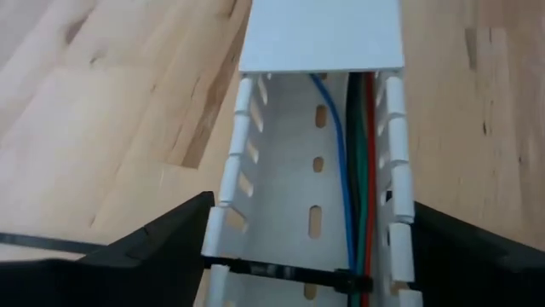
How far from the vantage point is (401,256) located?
3.14 inches

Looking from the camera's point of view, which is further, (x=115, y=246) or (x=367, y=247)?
(x=367, y=247)

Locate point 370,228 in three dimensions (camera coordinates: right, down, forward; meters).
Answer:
(0.035, 0.027, 0.102)

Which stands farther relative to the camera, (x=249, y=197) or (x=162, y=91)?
(x=162, y=91)

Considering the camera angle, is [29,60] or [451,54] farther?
[29,60]

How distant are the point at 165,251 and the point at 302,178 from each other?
0.216 feet

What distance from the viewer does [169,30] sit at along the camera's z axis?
0.189 metres

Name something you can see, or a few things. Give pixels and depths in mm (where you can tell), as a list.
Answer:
- cables (359, 170)
- white slotted duct (317, 184): 117 mm

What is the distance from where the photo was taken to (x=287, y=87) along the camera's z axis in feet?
0.452

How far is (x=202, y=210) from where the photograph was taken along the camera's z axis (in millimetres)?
91

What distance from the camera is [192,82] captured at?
0.539 ft

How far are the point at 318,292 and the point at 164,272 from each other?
59mm

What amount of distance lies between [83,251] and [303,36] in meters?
0.139

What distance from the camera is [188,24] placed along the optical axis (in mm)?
188

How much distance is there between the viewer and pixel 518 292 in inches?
2.11

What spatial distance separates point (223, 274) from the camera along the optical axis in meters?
0.083

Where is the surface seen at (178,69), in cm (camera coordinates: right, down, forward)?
(-6.0, -5.4, 17.1)

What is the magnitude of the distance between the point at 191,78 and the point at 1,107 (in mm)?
131
